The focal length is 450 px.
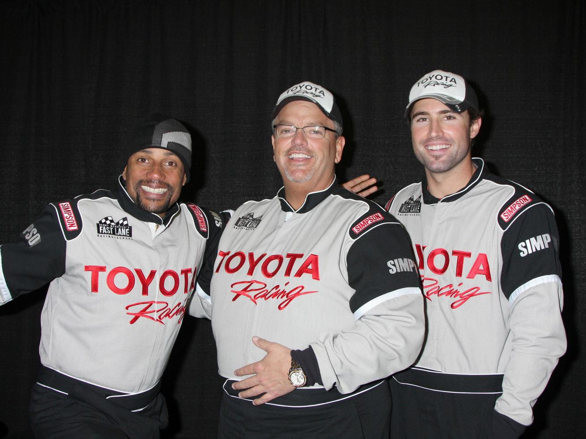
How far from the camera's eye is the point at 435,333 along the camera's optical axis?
153 centimetres

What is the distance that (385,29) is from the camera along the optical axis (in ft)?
7.82

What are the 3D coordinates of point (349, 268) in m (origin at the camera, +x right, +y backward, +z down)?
(0.17, -1.38, 0.15)

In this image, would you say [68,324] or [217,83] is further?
[217,83]

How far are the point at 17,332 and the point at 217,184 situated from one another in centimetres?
147

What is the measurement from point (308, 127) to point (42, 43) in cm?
204

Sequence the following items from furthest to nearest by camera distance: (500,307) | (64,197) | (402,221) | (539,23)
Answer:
(64,197) > (539,23) > (402,221) > (500,307)

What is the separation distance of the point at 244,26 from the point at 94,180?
1.22 meters

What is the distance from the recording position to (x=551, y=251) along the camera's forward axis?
1.35m

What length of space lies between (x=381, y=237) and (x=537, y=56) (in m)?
1.57

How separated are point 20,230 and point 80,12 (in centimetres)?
133

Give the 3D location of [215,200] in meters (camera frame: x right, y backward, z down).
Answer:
(-0.43, -2.53, -0.11)

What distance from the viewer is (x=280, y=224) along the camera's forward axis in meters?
1.61

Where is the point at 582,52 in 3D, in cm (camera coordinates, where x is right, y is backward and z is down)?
(144, -222, -83)

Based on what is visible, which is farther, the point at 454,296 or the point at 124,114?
the point at 124,114

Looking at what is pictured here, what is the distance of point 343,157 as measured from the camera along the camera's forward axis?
242 centimetres

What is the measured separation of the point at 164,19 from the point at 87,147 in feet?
2.80

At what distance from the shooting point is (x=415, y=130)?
1659mm

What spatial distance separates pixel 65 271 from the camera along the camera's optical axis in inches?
63.8

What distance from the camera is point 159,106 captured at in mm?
2593

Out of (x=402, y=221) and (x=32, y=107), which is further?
(x=32, y=107)

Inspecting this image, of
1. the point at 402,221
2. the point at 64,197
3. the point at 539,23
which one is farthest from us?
the point at 64,197

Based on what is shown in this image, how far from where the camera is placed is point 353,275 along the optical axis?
4.46ft
